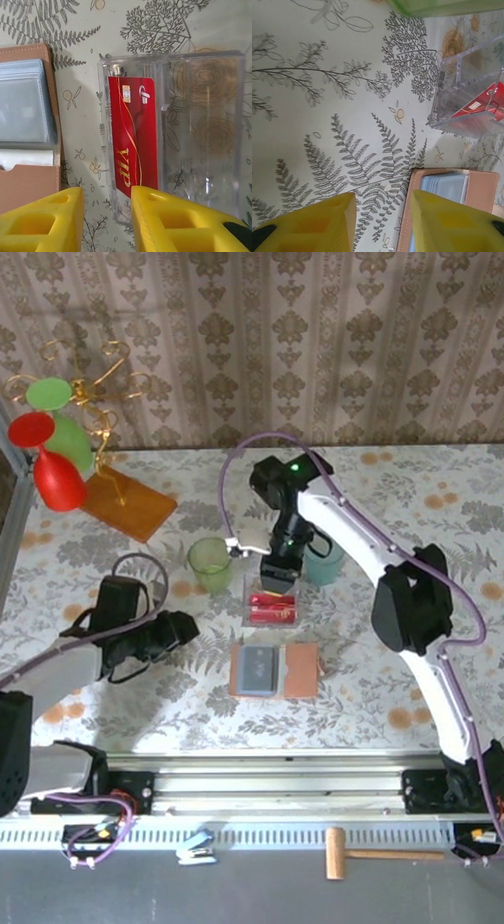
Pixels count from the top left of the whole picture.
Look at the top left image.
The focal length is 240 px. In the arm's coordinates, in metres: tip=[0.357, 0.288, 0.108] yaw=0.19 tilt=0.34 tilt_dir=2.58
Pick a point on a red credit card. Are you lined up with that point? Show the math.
Red credit card: at (133, 135)
Going straight down, the gripper lands at: (130, 143)
Gap right in the picture ≈ 0.002 m
Gap up in the picture ≈ 0.006 m
Picture right, in the arm's axes = (cos(yaw), sin(yaw)) = (cos(0.19), sin(0.19)) = (0.982, 0.189)
Picture up, in the arm's axes = (-sin(yaw), cos(yaw)) = (-0.189, 0.982)
Move = gap right × picture right + gap up × picture up = 0.002 × (0.982, 0.189) + 0.006 × (-0.189, 0.982) = (0.001, 0.006) m
Target = tip + move = (0.357, 0.288) + (0.001, 0.006) = (0.358, 0.294) m
Length of the move = √(0.001² + 0.006²) = 0.006 m
Lined up (within 0.02 m)? 0.006 < 0.02, so yes
